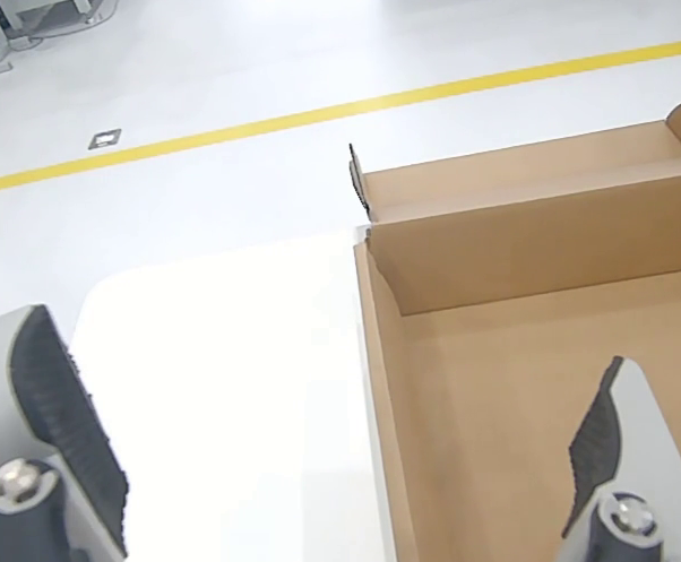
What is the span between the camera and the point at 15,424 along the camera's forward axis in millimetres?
77

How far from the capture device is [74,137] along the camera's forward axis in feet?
7.379

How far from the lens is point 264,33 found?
2650mm

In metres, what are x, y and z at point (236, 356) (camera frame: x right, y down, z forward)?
(-0.070, 0.051, 0.363)

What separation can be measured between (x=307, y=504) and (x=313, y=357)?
0.101 metres

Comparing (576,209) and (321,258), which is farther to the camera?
(321,258)

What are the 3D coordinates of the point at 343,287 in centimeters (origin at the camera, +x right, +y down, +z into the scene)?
(0.2, 0.5, 39.8)

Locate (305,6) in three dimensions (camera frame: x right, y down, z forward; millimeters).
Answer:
(-172, -1362, 2794)

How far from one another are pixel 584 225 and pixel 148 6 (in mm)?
3553

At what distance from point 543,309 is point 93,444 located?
11.95 inches

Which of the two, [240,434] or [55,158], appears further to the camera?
[55,158]

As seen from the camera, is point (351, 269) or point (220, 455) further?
point (351, 269)

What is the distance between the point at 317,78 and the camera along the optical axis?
221.9cm

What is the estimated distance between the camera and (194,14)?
3011mm

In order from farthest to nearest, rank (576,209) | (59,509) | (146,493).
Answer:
(576,209) > (146,493) > (59,509)

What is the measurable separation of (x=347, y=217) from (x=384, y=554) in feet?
4.470

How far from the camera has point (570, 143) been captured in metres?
0.548

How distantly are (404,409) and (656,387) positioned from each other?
0.485ft

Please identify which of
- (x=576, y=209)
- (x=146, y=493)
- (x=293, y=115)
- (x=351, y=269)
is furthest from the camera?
(x=293, y=115)

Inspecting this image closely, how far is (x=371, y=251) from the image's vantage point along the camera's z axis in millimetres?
334

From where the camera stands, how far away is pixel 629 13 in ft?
7.189

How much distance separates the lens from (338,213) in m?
1.605
